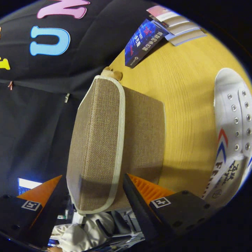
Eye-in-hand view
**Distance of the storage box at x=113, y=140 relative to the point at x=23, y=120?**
107.2 centimetres.

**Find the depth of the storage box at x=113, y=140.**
16.3 centimetres.

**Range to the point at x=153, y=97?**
31.9 centimetres.

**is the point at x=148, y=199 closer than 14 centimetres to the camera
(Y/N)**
Y.

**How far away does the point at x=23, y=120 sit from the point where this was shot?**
73.9 centimetres.

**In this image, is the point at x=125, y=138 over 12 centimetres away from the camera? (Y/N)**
Y.

